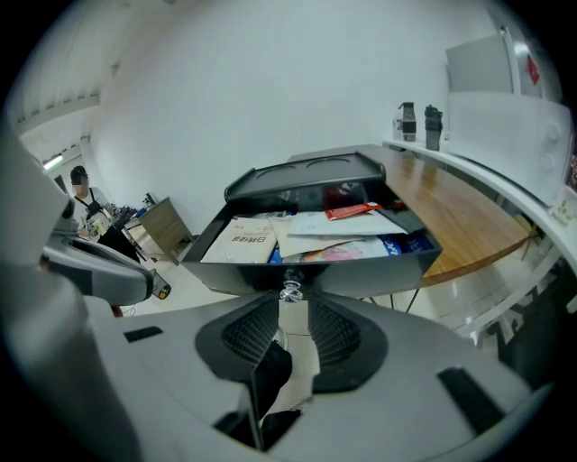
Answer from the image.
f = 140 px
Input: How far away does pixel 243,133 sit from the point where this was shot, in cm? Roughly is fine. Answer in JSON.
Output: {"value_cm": 86}
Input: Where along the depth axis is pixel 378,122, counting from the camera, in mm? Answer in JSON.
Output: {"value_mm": 675}
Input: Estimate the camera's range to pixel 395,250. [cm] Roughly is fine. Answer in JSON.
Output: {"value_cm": 12}
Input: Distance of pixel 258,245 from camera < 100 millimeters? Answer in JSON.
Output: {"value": false}
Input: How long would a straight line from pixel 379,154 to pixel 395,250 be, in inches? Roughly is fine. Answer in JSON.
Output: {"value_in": 23}
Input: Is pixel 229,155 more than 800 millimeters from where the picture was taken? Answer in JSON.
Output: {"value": true}
